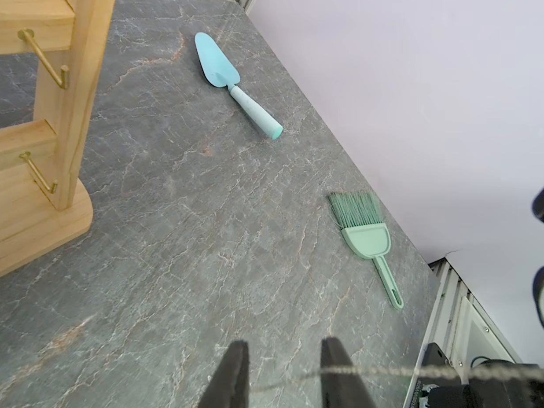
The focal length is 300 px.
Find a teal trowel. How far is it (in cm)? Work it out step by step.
Pixel: (221, 74)
Endpoints: (195, 40), (273, 139)
Size in pixels = √((273 - 195)² + (139 - 40)²) = 126 px
Real size ≈ 19.2 cm
Distance from the camera = focal length × real size / size in pixels = 300 × 19.2 / 126 = 45.7 cm
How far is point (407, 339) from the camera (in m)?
0.446
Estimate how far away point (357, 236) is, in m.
0.487
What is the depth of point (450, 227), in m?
0.605
